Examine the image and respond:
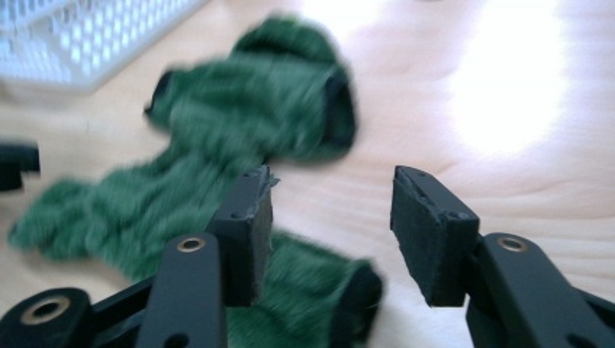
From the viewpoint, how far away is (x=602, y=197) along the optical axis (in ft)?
0.528

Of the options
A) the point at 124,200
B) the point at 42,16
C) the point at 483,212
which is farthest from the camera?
the point at 42,16

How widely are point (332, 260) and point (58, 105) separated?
0.375 metres

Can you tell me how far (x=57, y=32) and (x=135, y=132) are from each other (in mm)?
136

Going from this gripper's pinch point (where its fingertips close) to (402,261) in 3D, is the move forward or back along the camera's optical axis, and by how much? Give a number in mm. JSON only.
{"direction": "forward", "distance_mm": 47}

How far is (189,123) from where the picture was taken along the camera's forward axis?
220 mm

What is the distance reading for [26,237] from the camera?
19.9cm

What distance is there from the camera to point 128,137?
11.01 inches

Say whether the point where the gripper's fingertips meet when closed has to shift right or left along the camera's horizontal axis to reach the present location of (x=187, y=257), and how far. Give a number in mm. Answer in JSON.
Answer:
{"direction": "left", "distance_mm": 32}

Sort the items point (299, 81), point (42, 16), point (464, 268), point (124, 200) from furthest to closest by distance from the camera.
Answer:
1. point (42, 16)
2. point (299, 81)
3. point (124, 200)
4. point (464, 268)

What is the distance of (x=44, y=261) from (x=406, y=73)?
0.296 metres

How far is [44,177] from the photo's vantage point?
264 mm

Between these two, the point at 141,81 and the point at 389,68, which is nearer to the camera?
the point at 389,68

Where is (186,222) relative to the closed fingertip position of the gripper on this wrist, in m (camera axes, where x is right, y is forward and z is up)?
(-0.071, 0.050, -0.019)

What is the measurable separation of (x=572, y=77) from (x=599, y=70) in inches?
0.78

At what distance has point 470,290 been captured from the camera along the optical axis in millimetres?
67

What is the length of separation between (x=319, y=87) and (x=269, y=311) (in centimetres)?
15.3

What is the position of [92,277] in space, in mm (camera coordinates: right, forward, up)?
(-129, 187, -62)

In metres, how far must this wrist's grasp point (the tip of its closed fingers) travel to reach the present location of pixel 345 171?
0.094

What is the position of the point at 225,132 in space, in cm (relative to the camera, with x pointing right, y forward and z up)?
(-5.4, 21.1, 2.7)

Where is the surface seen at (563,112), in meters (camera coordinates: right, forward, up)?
(0.167, 0.203, 0.040)

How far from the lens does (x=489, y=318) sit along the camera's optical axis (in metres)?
0.061

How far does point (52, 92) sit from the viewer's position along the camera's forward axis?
14.59 inches

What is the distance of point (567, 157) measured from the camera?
180 millimetres

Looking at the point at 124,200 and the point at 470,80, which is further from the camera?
the point at 470,80
